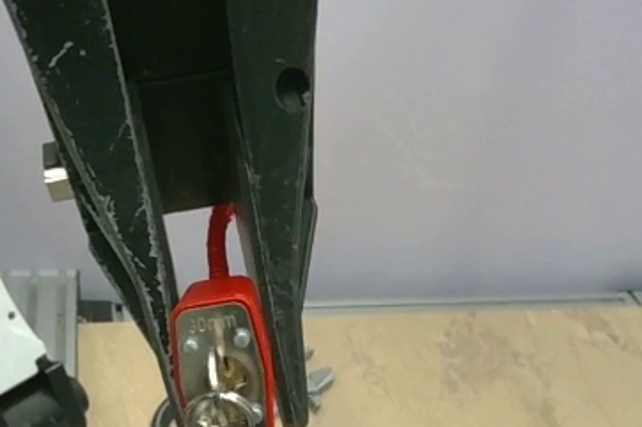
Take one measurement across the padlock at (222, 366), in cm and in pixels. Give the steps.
True size ≈ 2.0 cm
Edge pixels: (175, 372), (272, 360)
Size in pixels = √((272 - 175)² + (372 - 360)²) = 98 px
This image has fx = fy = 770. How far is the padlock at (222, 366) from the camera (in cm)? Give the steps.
Depth = focal length · true size / size in pixels = 770 · 2.0 / 98 = 15.7 cm
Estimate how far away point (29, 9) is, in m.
0.157
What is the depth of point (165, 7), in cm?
17.9
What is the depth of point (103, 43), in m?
0.163
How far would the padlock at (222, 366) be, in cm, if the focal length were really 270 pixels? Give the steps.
Depth = focal length · true size / size in pixels = 270 · 2.0 / 98 = 5.5 cm
